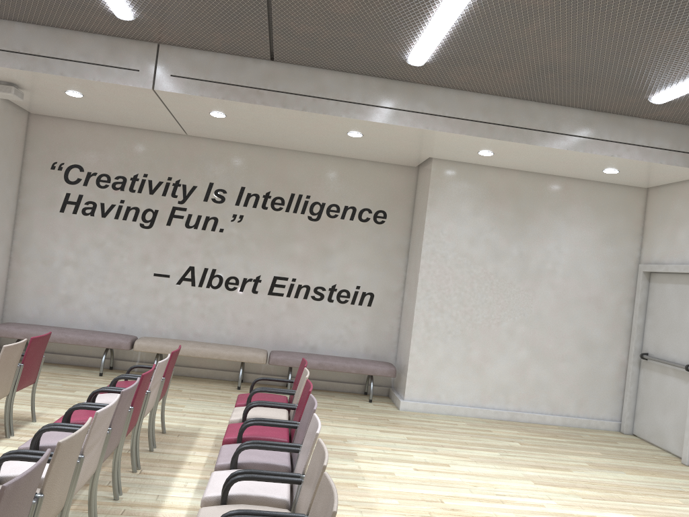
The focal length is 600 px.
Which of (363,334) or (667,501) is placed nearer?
(667,501)

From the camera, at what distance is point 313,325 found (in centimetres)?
896

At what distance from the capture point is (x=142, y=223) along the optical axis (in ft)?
28.6

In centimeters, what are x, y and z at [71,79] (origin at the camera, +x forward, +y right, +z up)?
(641, -293, 193)

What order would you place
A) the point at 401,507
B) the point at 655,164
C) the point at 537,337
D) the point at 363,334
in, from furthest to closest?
the point at 363,334, the point at 537,337, the point at 655,164, the point at 401,507

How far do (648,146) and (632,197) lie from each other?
1748 millimetres

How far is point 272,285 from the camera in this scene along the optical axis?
890cm

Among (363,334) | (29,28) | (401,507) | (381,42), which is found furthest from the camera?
(363,334)

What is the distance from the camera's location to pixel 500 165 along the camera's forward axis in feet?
27.0

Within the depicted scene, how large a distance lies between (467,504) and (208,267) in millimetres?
5236

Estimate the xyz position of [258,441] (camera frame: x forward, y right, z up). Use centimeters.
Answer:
(390, -56, -119)

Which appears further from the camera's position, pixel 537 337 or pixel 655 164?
pixel 537 337

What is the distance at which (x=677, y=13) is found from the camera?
14.5 feet

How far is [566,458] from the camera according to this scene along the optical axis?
267 inches

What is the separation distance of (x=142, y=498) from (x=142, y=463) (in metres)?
0.73

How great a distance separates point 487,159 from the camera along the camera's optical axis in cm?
794

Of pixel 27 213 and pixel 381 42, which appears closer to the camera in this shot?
pixel 381 42

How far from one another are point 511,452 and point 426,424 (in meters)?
1.19

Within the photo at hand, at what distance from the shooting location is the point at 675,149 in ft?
23.0

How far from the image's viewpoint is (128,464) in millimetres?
4968

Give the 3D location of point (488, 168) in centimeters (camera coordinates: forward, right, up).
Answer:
(838, 203, 127)

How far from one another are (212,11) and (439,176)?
4.00 meters

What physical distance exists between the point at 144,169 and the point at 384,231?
366cm
